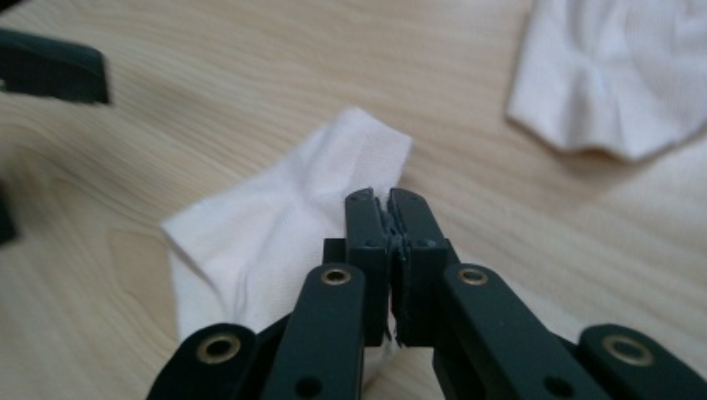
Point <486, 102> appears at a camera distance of 169 mm.
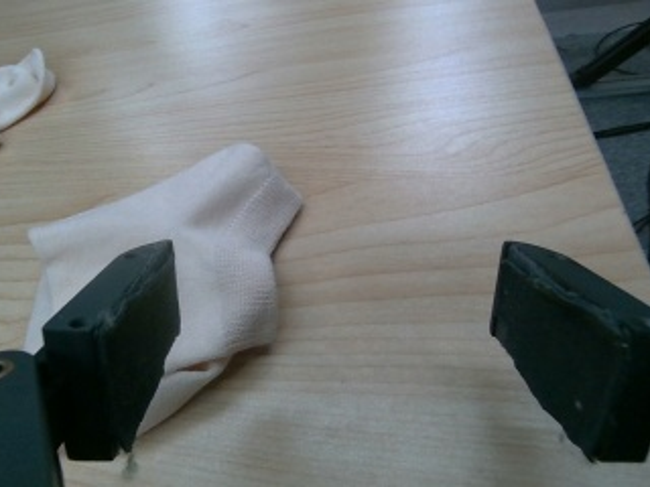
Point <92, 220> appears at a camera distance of 163 mm.
